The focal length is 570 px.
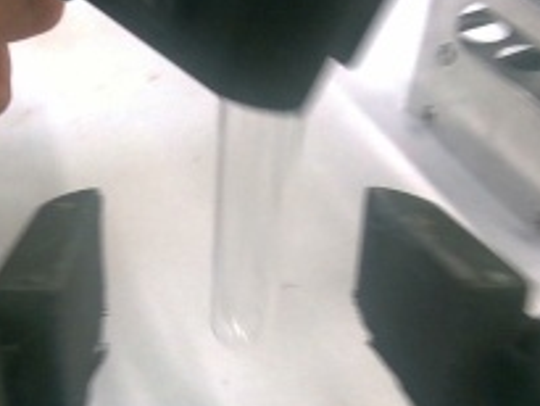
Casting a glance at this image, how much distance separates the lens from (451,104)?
0.253 metres

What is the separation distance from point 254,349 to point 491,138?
0.126 meters

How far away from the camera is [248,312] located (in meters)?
0.195

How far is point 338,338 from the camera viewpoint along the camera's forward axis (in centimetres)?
19.3

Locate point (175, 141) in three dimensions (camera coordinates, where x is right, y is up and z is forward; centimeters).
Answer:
(-4.4, 2.8, 26.3)

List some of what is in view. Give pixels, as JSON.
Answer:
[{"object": "tube", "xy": [246, 228]}]

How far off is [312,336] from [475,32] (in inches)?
5.21

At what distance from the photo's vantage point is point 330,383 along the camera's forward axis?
0.181 meters

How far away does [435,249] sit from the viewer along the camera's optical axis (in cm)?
8.8

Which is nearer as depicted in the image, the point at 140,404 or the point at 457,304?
the point at 457,304

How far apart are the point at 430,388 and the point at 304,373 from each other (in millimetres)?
100

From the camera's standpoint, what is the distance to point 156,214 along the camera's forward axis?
23.1 centimetres

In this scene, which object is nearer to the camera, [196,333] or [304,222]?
[196,333]

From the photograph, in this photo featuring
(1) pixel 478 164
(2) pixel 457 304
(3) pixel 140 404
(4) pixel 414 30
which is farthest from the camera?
(4) pixel 414 30

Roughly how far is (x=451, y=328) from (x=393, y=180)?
0.555 ft

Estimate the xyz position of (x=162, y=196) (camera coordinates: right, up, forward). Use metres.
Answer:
(-0.046, 0.003, 0.238)

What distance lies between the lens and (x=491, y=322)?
81 millimetres

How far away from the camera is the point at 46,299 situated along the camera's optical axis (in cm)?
7.2
